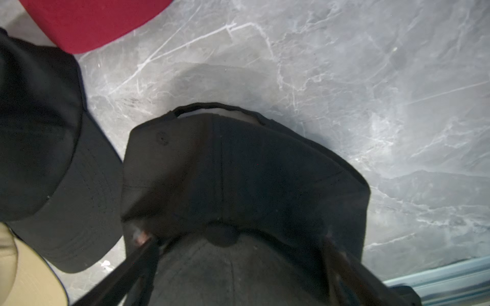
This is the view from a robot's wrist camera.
Question: What forward advance puts the fingertips level with the black brim at <72, 232>?
a) 7.5 centimeters b) 4.0 centimeters c) 14.2 centimeters d) 2.1 centimeters
Answer: a

Question: how far is the plain black fabric cap at <62, 167> in front of gripper along the direction its pointing
a) 3.9 centimeters b) 8.2 centimeters
Answer: b

Question: is the black brim at <72, 232> more right than the gripper fingers
a) No b) Yes
Answer: a

